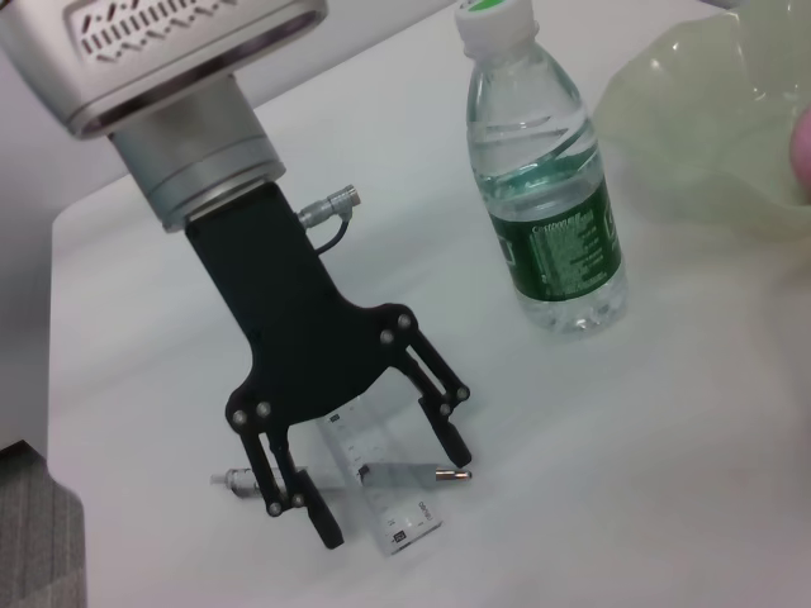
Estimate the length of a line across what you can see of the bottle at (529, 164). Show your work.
Actual span ≈ 5.8 cm
Opposite edges: (474, 177), (598, 150)
Apparent span = √((598 − 474)² + (177 − 150)²) = 127 px
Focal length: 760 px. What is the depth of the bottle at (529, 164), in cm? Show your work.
Distance from the camera = focal length × actual span ÷ apparent span = 760 × 5.8 ÷ 127 = 34.7 cm
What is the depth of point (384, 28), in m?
0.830
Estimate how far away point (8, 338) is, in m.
0.844
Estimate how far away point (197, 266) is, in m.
0.613
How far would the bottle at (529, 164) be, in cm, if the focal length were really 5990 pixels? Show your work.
Distance from the camera = focal length × actual span ÷ apparent span = 5990 × 5.8 ÷ 127 = 273.6 cm
